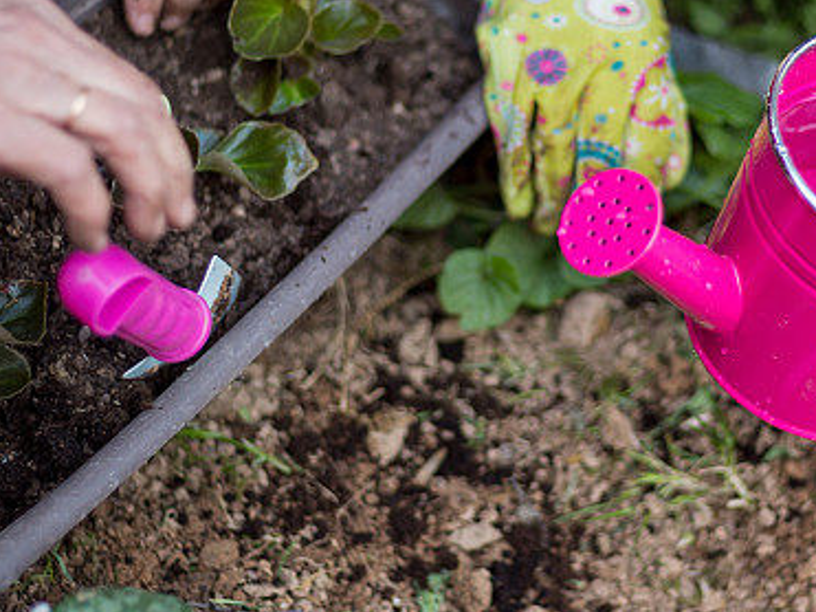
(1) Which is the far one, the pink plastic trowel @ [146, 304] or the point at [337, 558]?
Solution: The point at [337, 558].
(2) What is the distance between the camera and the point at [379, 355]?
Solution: 100.6 centimetres.
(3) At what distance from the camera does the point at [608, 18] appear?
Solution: 99.5 centimetres.
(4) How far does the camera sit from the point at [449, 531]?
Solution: 94.4 centimetres.
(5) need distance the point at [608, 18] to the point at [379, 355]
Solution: 20.7 centimetres.
